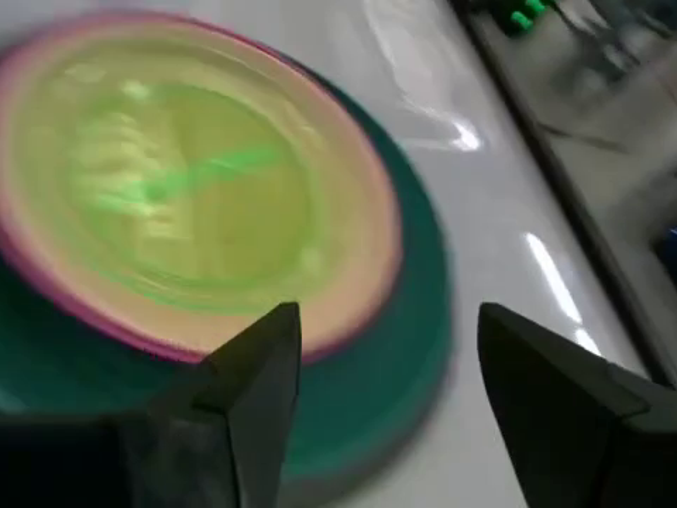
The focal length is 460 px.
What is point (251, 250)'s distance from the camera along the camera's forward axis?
221 mm

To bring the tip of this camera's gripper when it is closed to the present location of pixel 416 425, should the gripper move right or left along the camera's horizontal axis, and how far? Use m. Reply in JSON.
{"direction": "right", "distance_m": 0.031}

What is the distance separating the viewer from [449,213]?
1.200 ft

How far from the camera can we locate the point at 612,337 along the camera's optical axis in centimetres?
38.6

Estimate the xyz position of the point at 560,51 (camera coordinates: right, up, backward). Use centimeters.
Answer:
(175.7, 160.1, -357.4)

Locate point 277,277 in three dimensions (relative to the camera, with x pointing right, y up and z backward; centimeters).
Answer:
(-2.9, -1.1, -21.5)

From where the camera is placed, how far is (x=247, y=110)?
10.31 inches

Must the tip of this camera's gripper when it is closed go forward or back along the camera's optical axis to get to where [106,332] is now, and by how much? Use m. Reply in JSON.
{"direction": "forward", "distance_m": 0.053}

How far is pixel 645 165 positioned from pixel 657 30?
3.505 ft

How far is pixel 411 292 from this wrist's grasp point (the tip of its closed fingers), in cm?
14.7

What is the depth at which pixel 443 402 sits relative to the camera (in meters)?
0.267

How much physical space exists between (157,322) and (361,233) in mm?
118

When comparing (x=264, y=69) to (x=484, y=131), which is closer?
(x=264, y=69)

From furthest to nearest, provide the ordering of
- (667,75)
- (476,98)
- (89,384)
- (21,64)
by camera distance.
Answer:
(667,75) > (476,98) > (21,64) > (89,384)

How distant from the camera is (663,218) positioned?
262.7 cm

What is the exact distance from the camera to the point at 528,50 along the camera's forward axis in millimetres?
3289

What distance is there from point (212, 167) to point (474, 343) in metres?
0.200

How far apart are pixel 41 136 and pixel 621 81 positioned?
13.274ft

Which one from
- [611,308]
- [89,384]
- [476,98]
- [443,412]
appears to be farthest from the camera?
[476,98]

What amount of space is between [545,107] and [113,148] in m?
3.174

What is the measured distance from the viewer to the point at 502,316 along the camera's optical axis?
94 millimetres

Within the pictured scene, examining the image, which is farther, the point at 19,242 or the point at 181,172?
the point at 181,172

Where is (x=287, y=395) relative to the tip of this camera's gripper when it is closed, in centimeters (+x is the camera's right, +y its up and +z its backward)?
(-2.2, -0.8, 2.1)

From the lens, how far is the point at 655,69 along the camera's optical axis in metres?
3.172

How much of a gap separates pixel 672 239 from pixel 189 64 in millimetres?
2998

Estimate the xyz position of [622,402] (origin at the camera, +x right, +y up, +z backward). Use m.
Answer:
(0.039, -0.020, -0.061)

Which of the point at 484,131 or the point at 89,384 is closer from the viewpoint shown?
the point at 89,384
